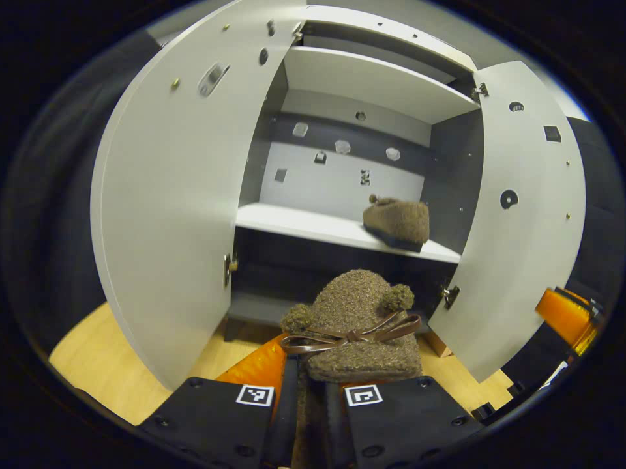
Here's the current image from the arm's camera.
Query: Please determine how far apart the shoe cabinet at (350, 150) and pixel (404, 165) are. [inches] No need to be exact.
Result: 8
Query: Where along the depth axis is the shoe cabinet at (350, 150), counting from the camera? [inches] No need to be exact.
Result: 23
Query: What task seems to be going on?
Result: The gripper seems to be putting a pair of brown slippers into an open white cabinet.
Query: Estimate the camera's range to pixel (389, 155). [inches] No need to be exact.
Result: 23
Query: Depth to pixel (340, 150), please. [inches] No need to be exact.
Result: 23
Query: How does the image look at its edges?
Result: Dark, with fisheye distortion
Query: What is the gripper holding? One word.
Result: Slipper
